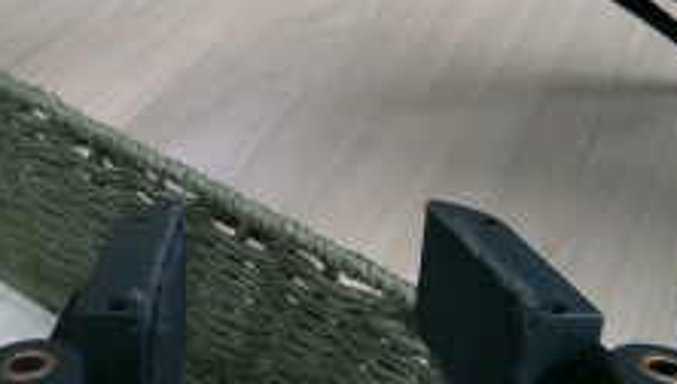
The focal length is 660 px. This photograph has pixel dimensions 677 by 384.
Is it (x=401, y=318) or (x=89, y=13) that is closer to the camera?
(x=401, y=318)

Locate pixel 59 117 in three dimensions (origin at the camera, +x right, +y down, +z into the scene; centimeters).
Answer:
(-8.2, -2.2, 18.7)

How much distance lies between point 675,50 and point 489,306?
18.11 inches

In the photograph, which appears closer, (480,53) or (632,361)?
(632,361)

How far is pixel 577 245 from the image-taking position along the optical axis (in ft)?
1.17

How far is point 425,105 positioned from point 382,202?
81 mm

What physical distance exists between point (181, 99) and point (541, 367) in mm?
319

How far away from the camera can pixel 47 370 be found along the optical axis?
64 millimetres

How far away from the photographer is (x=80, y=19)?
0.39m

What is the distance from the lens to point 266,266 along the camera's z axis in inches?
7.59

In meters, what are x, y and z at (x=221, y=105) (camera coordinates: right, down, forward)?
(-0.067, -0.049, 0.369)

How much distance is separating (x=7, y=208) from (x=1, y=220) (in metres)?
0.01

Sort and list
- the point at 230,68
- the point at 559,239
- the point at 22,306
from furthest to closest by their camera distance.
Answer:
the point at 230,68
the point at 559,239
the point at 22,306

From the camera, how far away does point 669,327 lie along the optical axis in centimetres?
33.7

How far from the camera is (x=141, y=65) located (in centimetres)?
37.7

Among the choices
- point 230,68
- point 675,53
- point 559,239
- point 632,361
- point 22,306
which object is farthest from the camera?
point 675,53

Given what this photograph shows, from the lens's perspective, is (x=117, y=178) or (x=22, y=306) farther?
(x=22, y=306)

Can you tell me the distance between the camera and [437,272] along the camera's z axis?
0.330 ft

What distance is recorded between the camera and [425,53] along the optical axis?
0.43 m

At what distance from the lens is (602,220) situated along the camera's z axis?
0.37 metres

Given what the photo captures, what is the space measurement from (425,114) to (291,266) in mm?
226

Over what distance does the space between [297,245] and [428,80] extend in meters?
0.26

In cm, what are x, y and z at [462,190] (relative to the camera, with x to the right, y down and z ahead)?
(6.4, 0.0, 36.6)
